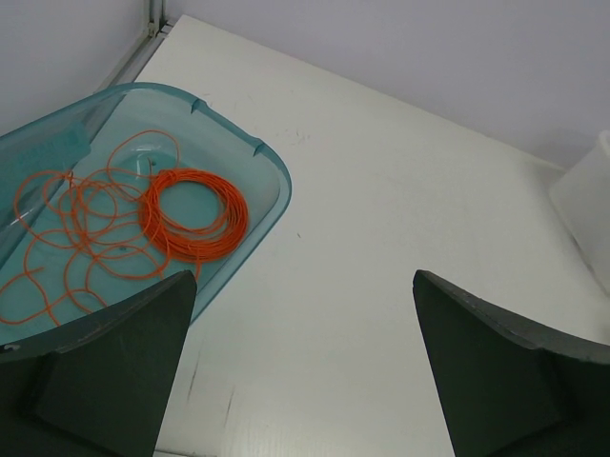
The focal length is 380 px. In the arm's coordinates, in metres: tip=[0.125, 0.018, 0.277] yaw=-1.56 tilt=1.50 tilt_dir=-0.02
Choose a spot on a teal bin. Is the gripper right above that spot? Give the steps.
Teal bin: at (77, 137)
Spot straight below the gripper: (220, 405)
Error right in the image ≈ -0.199 m
Error up in the image ≈ 0.255 m
Image right, in the arm's axes = (cos(yaw), sin(yaw)) = (cos(-1.56), sin(-1.56)) = (0.011, -1.000)
Image up, in the arm's axes = (-sin(yaw), cos(yaw)) = (1.000, 0.011)
Move = error right × image right + error up × image up = -0.199 × (0.011, -1.000) + 0.255 × (1.000, 0.011) = (0.253, 0.202) m
Target = tip + move = (0.125, 0.018) + (0.253, 0.202) = (0.378, 0.220) m
Distance to move = √(0.253² + 0.202²) = 0.324 m
Lined up (within 0.02 m)? 0.324 ≥ 0.02, so no
